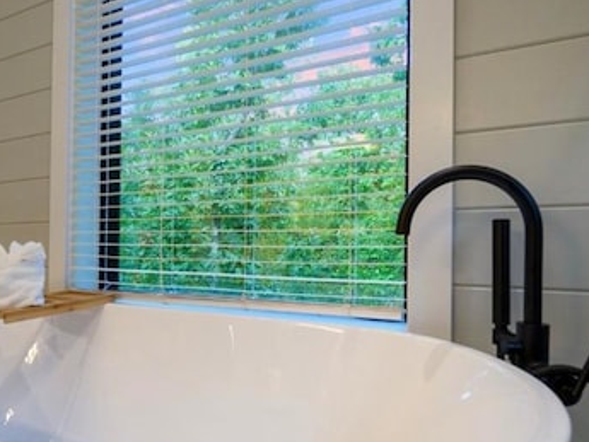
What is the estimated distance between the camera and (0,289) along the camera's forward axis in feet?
4.50

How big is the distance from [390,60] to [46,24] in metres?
1.43

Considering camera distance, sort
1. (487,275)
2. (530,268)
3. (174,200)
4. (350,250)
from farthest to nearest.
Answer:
(174,200) → (350,250) → (487,275) → (530,268)

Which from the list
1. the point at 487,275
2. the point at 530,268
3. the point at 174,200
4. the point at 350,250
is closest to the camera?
the point at 530,268

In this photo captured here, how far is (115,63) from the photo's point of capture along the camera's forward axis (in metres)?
1.75

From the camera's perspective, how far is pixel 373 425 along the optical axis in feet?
3.39

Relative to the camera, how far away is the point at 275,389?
1.20 m

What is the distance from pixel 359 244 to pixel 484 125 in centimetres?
45

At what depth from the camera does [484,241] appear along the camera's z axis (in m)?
1.15

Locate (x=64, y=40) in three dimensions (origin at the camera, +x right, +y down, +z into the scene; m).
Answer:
(-0.93, -0.72, 1.77)

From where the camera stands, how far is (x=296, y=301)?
144 centimetres

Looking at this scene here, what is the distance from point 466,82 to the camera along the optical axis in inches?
46.8

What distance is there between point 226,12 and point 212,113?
1.08 ft

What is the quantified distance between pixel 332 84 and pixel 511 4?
479 mm

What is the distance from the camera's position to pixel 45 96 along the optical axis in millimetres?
1811

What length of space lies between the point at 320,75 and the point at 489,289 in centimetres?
77

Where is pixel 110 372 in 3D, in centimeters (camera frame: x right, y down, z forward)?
(-61, 50, 142)

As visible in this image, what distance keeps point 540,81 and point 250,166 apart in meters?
0.82

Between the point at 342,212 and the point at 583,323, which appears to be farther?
the point at 342,212

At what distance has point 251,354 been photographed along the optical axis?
49.1 inches

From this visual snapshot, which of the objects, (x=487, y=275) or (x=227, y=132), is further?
(x=227, y=132)

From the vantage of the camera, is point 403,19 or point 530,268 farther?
point 403,19

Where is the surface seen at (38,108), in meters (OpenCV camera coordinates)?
(-1.07, -0.47, 1.82)
